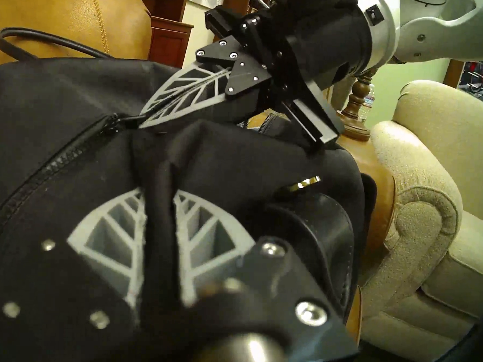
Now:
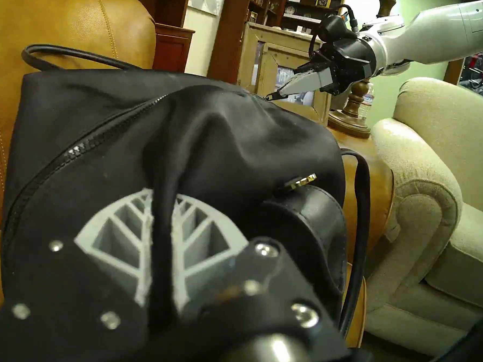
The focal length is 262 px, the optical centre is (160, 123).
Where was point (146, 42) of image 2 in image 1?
[140, 34]
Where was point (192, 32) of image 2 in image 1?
[191, 27]
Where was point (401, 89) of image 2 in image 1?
[402, 92]
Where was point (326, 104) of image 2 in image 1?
hidden
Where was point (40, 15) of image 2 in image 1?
[25, 2]
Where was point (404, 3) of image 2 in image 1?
hidden
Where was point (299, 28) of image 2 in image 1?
hidden
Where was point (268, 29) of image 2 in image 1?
hidden
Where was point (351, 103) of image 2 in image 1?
[351, 104]
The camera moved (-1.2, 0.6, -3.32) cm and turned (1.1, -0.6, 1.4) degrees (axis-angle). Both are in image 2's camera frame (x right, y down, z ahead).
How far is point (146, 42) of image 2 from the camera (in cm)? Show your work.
In image 1: (140, 34)
Lens distortion: small
With the camera's turn undone = (140, 34) rotated by (-1.1, 0.6, -1.4) degrees = (141, 40)
Shift in x = 141 - 146 = -5 px, too small to triangulate
Estimated depth ≈ 73.9 cm
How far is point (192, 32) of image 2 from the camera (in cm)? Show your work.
In image 1: (191, 27)
Lens distortion: small
With the camera's turn undone = (191, 27) rotated by (-1.1, 0.6, -1.4) degrees = (191, 32)
Shift in x = 191 - 192 = -1 px, too small to triangulate
Estimated depth ≈ 206.2 cm
